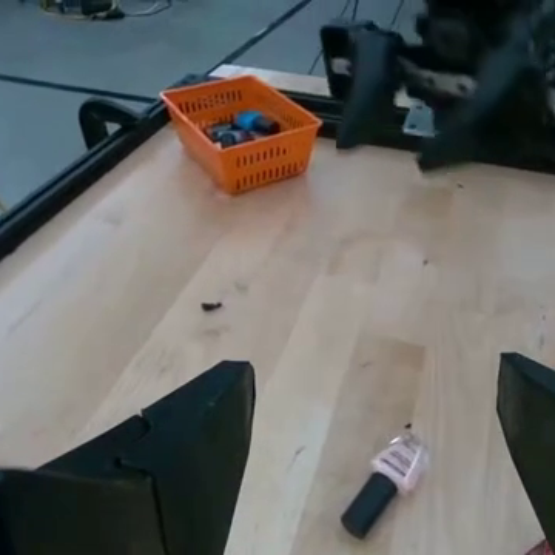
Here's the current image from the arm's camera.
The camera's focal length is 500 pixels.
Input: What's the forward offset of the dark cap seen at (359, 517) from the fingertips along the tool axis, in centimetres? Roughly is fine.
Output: It's 10 centimetres.
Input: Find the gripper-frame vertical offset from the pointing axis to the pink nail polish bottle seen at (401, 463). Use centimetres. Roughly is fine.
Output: Shift 13 centimetres down.
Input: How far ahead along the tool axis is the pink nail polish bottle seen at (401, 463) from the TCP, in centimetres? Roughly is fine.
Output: Close to 12 centimetres.
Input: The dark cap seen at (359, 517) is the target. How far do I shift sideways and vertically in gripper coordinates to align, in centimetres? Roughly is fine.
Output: You'd move 1 centimetre right and 14 centimetres down.
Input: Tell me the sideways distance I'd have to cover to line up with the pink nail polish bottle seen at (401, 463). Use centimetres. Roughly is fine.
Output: 3 centimetres right.
